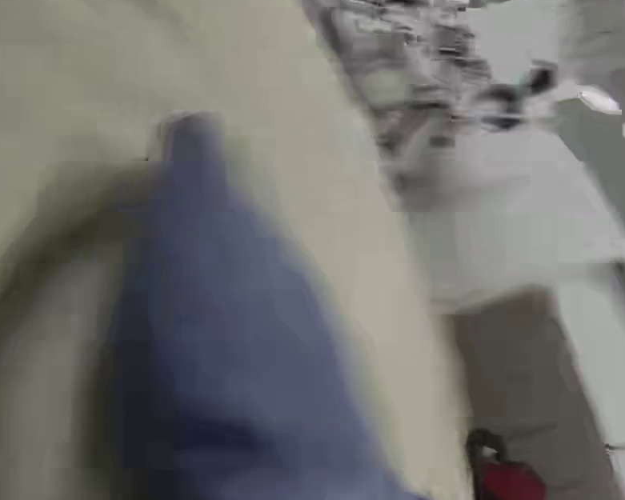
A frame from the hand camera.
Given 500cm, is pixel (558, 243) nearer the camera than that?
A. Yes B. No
A
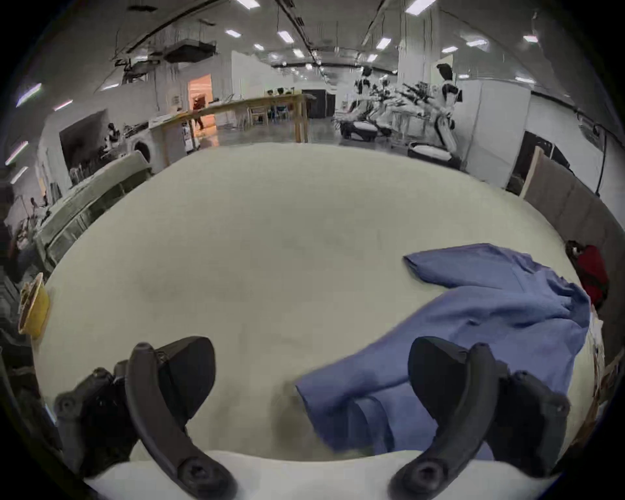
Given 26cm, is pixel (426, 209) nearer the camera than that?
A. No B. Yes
A
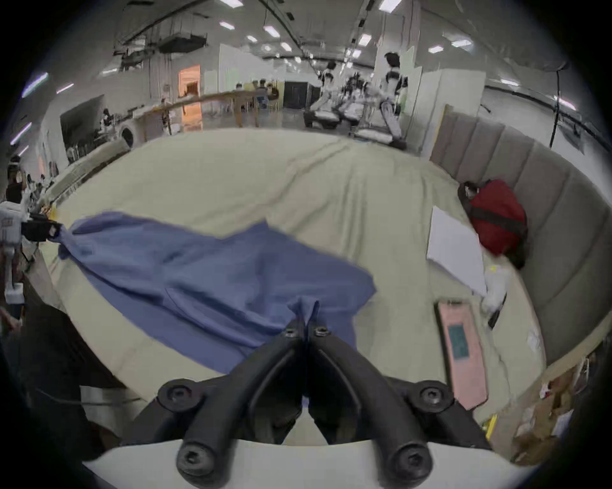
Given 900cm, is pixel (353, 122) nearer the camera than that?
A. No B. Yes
B
